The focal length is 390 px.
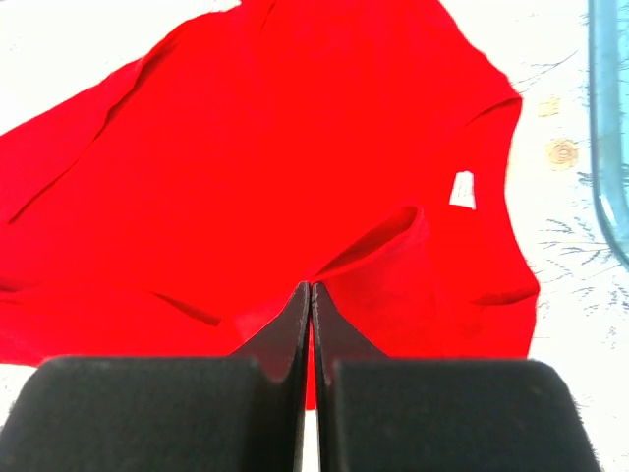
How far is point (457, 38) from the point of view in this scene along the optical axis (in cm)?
31.5

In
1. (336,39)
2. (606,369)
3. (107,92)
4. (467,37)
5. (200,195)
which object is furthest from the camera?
(107,92)

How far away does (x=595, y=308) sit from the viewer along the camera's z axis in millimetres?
286

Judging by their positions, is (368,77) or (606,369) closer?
(606,369)

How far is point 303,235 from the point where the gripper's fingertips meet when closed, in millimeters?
199

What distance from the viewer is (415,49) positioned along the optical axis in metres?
0.326

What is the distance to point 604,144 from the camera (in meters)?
0.279

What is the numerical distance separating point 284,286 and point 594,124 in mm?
279

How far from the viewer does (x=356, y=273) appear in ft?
0.594

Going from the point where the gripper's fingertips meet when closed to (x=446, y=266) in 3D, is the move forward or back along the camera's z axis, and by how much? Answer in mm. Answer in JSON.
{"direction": "forward", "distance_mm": 162}

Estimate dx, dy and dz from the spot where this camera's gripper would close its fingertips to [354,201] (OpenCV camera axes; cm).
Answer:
(3.5, -5.3, 18.5)

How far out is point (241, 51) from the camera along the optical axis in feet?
1.211

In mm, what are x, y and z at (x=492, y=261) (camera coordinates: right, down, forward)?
(140, 16, 302)

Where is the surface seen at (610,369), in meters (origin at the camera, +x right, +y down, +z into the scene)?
(0.218, 0.095, 0.282)

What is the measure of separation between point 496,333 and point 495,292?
3.2 cm

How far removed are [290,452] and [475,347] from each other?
264 mm

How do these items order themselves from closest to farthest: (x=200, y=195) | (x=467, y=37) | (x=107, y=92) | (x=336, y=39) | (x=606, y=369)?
(x=606, y=369)
(x=467, y=37)
(x=336, y=39)
(x=200, y=195)
(x=107, y=92)

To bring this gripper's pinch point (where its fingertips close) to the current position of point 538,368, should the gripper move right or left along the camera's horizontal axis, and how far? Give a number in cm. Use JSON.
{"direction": "right", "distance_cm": 2.1}

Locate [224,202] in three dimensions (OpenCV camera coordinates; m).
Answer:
(-0.087, -0.037, 0.373)

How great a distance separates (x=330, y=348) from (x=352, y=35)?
1.091 feet

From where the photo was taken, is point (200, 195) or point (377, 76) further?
point (200, 195)

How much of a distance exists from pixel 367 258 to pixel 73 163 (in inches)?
15.65

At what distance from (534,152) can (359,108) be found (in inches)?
5.76

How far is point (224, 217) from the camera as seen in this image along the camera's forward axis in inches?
14.67

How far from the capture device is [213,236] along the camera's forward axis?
375mm

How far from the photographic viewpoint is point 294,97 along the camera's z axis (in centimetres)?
35.3

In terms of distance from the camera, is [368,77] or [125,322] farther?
[125,322]
